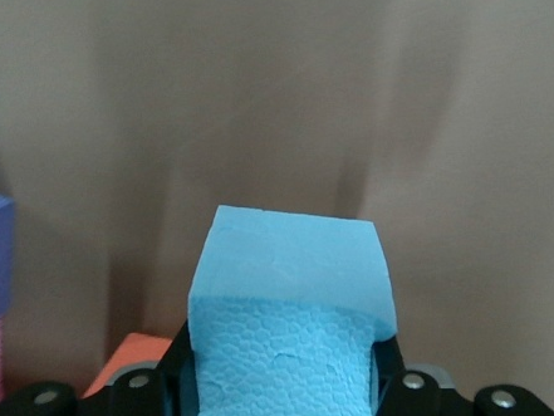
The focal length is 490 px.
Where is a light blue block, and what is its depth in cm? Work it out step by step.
Location: (292, 299)
Endpoints: (191, 333), (369, 351)
Size in the image = sqrt((369 - 191)**2 + (351 - 333)**2) = 179 px
Real size ~ 4.9 cm
Depth = focal length * real size / size in the image = 490 * 4.9 / 179 = 13.4 cm
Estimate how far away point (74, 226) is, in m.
0.225
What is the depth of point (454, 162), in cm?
20.6
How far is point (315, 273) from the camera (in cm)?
14.4
